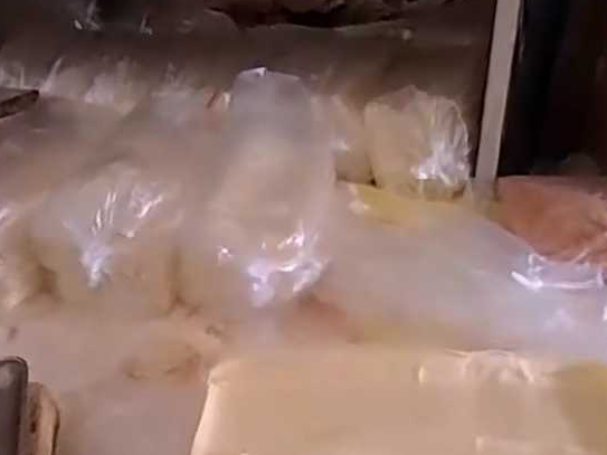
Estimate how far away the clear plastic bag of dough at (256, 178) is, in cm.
82.2
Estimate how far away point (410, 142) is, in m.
0.880
